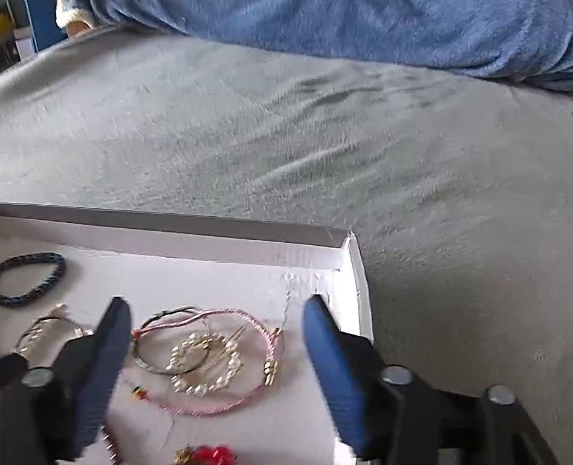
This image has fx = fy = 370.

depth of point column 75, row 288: 222 mm.
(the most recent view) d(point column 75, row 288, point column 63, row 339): 42 mm.
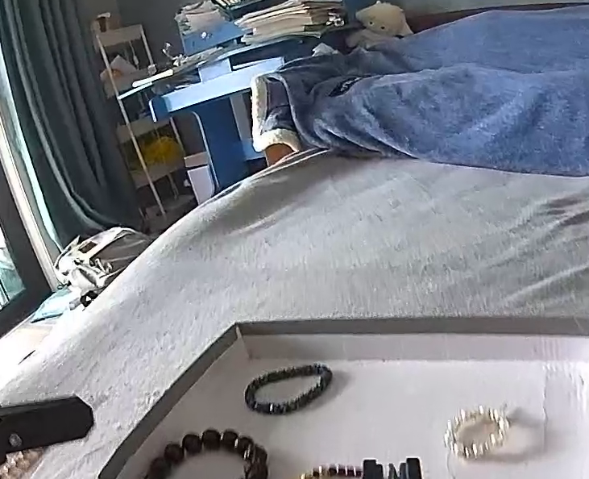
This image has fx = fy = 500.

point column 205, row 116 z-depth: 2030 mm.
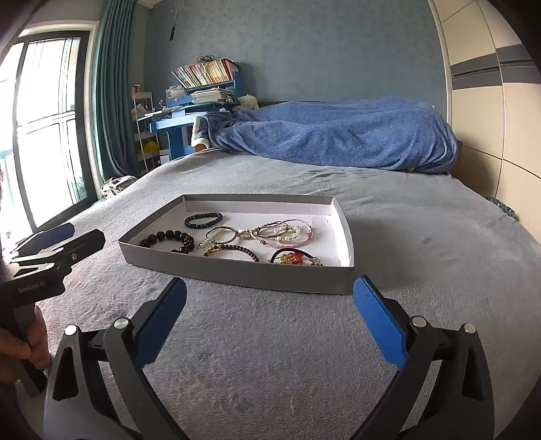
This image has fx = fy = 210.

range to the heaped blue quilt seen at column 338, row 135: 871 mm.
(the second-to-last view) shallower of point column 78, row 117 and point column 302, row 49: Point column 302, row 49.
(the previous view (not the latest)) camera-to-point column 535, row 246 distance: 490 mm.
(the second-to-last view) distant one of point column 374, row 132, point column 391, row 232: Point column 374, row 132.
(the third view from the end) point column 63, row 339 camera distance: 191 mm.
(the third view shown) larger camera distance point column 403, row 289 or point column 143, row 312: Point column 403, row 289.
